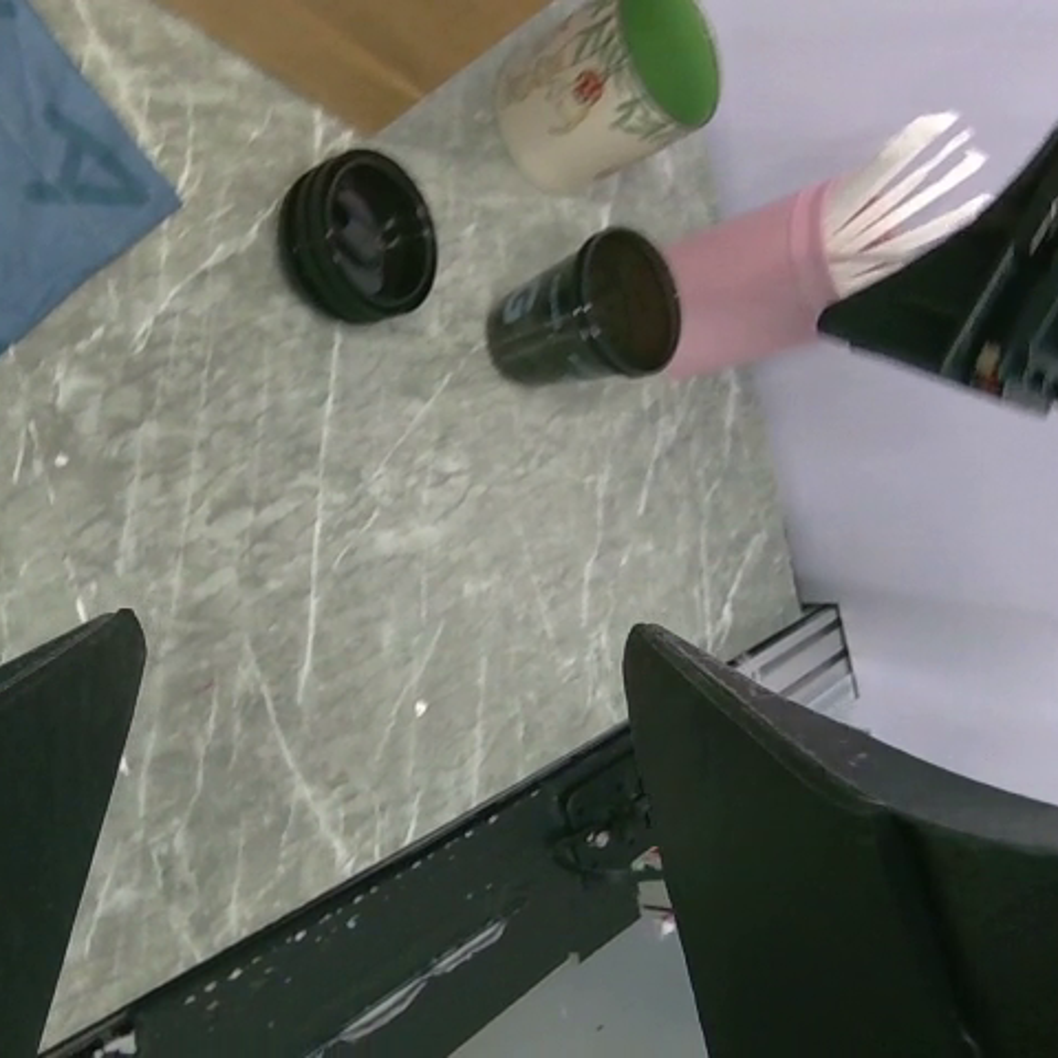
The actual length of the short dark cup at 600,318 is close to 11.7cm.
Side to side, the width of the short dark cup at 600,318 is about 7.1cm.
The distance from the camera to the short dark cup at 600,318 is 49.1cm.
